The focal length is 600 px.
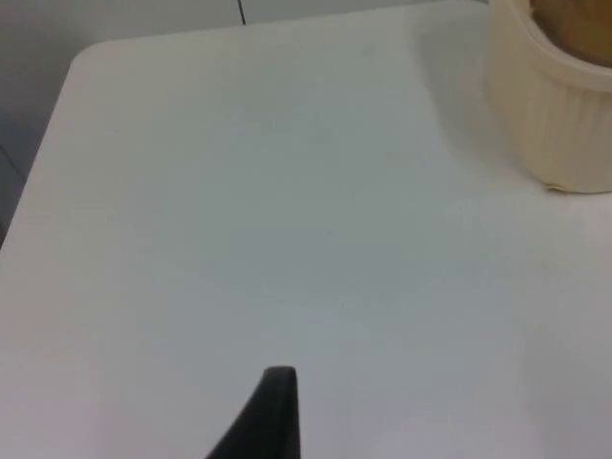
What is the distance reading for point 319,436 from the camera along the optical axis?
392 millimetres

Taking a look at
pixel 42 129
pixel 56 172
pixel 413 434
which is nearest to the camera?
pixel 413 434

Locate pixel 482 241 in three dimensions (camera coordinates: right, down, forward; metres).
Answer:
(0.144, 0.010, 0.485)

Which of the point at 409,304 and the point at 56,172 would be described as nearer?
the point at 409,304

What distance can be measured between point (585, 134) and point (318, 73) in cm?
30.7

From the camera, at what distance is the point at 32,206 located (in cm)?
57.4

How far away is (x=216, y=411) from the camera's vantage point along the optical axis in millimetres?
412

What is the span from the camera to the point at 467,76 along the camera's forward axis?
63.4 centimetres

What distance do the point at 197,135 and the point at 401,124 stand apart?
8.19 inches

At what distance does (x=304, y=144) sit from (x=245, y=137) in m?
0.063

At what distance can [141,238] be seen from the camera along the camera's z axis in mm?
529

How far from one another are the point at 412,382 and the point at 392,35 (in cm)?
44.4

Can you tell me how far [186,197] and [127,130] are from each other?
133mm

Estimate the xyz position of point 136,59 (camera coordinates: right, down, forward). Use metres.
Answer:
(-0.203, -0.203, 0.729)

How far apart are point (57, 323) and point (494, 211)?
0.368 m

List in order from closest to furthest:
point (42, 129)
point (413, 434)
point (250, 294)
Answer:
point (413, 434) < point (250, 294) < point (42, 129)

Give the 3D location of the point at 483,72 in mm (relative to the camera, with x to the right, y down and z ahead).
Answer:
(187, -165, 635)

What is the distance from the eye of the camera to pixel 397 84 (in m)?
0.639

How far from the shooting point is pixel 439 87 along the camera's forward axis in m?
0.627

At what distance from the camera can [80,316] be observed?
0.479 metres

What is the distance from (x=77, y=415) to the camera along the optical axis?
42.1cm

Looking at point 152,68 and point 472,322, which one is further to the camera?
point 152,68

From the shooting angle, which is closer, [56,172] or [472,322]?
[472,322]
